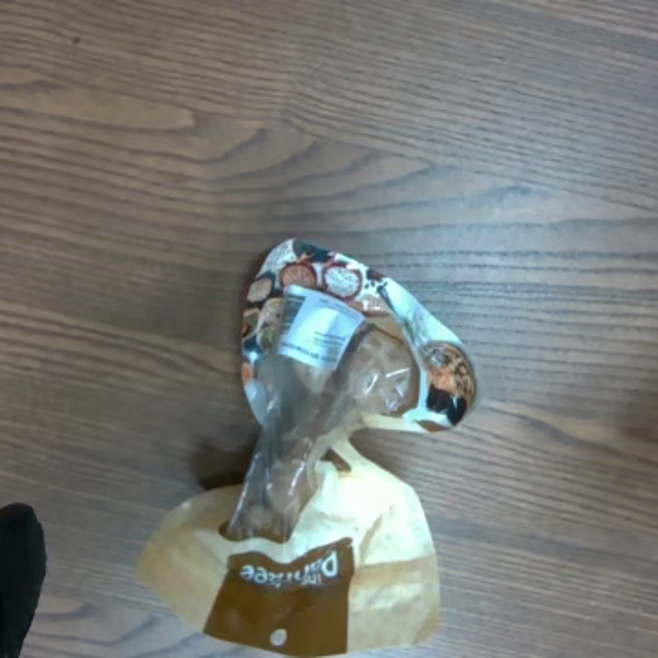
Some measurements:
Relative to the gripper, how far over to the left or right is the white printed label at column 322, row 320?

Left: 1.2 cm

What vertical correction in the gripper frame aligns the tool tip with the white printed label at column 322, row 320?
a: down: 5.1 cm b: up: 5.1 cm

a: down: 5.1 cm

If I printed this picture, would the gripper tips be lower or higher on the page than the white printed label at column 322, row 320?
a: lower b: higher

a: lower

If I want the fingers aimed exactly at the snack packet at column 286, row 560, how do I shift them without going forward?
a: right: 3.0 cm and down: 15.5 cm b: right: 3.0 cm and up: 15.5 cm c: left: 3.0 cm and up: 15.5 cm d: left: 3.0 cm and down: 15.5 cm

d: left: 3.0 cm and down: 15.5 cm

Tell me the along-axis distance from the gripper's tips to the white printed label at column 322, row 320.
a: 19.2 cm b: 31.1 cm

a: 19.2 cm

